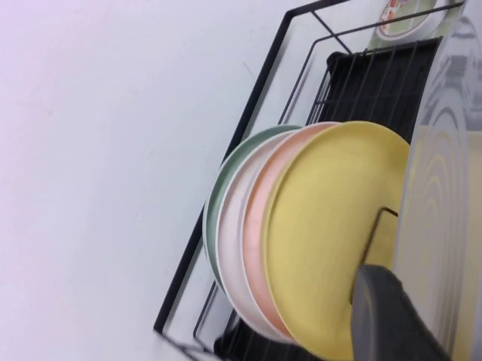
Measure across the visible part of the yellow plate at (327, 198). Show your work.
Actual size ≈ 18.0 cm
Edges: (293, 336), (359, 121)
Size in pixels = √((359 − 293)² + (336 − 121)²) = 225 px
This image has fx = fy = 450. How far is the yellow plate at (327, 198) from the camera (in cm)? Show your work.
Distance = focal length × actual size ÷ size in pixels = 450 × 18.0 ÷ 225 = 36.0 cm
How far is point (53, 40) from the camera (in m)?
0.45
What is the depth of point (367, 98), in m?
0.55
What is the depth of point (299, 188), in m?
0.37
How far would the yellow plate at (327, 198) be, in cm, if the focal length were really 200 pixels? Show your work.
Distance = focal length × actual size ÷ size in pixels = 200 × 18.0 ÷ 225 = 16.0 cm
